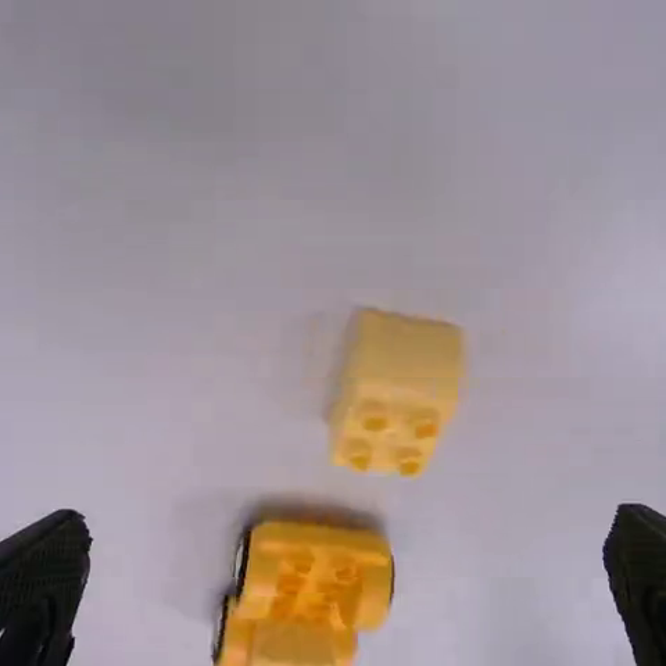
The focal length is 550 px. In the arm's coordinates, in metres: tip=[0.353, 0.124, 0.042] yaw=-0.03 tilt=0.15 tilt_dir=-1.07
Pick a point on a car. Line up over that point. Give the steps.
Car: at (312, 576)
Going straight down, the gripper lands at: (330, 308)
Error right in the image ≈ -0.011 m
Error up in the image ≈ -0.100 m
Image right, in the arm's axes = (cos(yaw), sin(yaw)) = (cos(-0.03), sin(-0.03)) = (1.000, -0.030)
Image up, in the arm's axes = (-sin(yaw), cos(yaw)) = (0.030, 1.000)
Move = error right · image right + error up · image up = -0.011 · (1.000, -0.030) + (-0.100) · (0.030, 1.000) = (-0.014, -0.100) m
New position = tip + move = (0.353, 0.124) + (-0.014, -0.100) = (0.339, 0.024) m
Distance to move = √((-0.014)² + (-0.100)²) = 0.101 m
Lined up already (within 0.02 m)? 0.101 ≥ 0.02, so no
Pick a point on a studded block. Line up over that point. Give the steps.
Studded block: at (397, 390)
Going straight down, the gripper lands at: (330, 308)
Error right in the image ≈ 0.018 m
Error up in the image ≈ -0.017 m
Image right, in the arm's axes = (cos(yaw), sin(yaw)) = (cos(-0.03), sin(-0.03)) = (1.000, -0.030)
Image up, in the arm's axes = (-sin(yaw), cos(yaw)) = (0.030, 1.000)
Move = error right · image right + error up · image up = 0.018 · (1.000, -0.030) + (-0.017) · (0.030, 1.000) = (0.017, -0.018) m
New position = tip + move = (0.353, 0.124) + (0.017, -0.018) = (0.370, 0.106) m
Distance to move = √(0.017² + (-0.018)²) = 0.025 m
Lined up already (within 0.02 m)? 0.025 ≥ 0.02, so no
